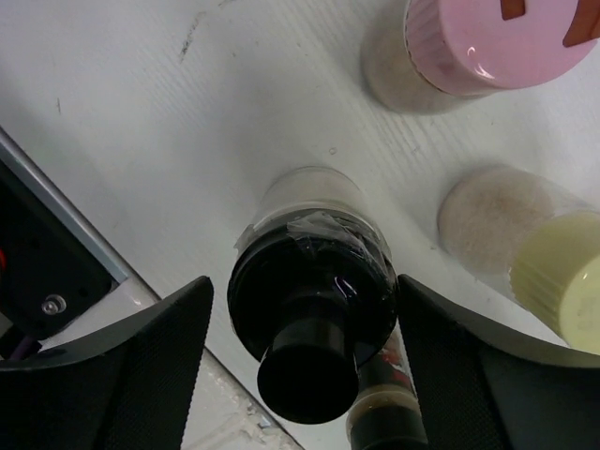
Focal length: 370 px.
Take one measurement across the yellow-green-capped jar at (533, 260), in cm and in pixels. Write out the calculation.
Physical size ~ 5.1 cm
Endpoints: (507, 297), (577, 199)
Size in the image = sqrt((577 - 507)**2 + (297 - 199)**2) = 120 px
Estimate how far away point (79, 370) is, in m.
0.065
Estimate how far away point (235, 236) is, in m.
0.228
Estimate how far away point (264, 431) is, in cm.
27.0
